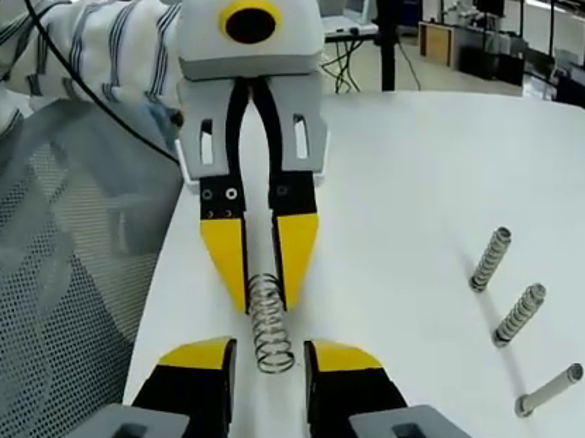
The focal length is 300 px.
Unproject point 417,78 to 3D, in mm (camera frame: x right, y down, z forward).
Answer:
(1635, -1762, 3264)

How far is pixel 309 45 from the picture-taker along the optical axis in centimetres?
13.1

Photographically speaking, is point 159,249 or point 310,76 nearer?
point 310,76

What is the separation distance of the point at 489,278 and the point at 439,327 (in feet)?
0.192

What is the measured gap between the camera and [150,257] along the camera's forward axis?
0.952ft

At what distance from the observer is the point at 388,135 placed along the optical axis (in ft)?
1.372

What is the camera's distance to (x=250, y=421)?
5.83 inches

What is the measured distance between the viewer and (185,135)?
146 mm

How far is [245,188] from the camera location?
338 millimetres

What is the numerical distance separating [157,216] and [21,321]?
199 mm

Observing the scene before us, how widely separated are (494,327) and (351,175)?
0.747 feet

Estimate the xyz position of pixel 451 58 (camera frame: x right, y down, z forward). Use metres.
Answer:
(2.540, -2.439, 3.672)

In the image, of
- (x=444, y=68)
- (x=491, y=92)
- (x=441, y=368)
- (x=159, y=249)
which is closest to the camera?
(x=441, y=368)

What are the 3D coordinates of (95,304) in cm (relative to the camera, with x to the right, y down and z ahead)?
(-16.7, 7.6, 20.8)

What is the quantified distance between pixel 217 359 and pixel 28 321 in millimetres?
172

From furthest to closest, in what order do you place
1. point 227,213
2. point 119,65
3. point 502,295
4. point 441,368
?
point 119,65
point 502,295
point 441,368
point 227,213

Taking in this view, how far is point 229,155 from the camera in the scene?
148mm

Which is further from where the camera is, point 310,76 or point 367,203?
point 367,203

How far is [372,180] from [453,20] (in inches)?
210.48

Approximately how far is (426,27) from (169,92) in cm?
522.3

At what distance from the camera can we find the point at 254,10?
10.4 centimetres

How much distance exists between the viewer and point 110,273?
0.786ft
